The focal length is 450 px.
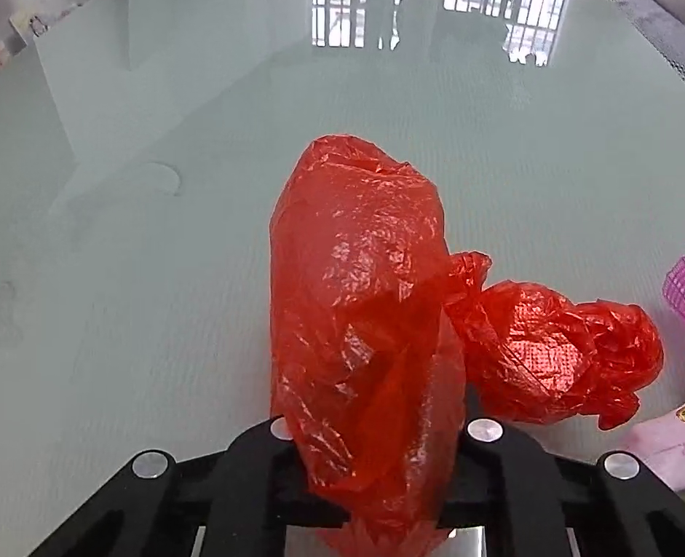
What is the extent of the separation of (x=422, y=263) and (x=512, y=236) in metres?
0.162

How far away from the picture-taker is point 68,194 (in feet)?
0.824

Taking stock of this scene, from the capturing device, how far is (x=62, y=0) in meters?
1.239

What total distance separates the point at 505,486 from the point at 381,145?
0.791 feet

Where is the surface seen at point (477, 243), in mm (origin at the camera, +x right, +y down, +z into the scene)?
(71, -18, 227)

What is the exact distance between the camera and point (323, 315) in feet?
0.272

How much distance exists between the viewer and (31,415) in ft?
0.540

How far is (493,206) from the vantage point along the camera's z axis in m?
0.244

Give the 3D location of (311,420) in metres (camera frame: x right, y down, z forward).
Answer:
(-0.006, 0.026, 0.080)

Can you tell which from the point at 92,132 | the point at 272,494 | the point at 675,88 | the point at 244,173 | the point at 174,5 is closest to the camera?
the point at 272,494

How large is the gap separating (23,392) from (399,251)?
0.196 metres

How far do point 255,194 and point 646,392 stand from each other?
0.231 meters

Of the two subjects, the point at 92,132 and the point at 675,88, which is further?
the point at 675,88

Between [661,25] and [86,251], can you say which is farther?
[661,25]

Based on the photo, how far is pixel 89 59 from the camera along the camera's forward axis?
1.234 ft

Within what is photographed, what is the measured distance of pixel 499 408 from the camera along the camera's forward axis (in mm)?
119

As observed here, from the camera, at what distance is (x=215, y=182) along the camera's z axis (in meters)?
0.255

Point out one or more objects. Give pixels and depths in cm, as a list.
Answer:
- red bag (364,326): 8.1 cm
- table (109,253): 22.3 cm
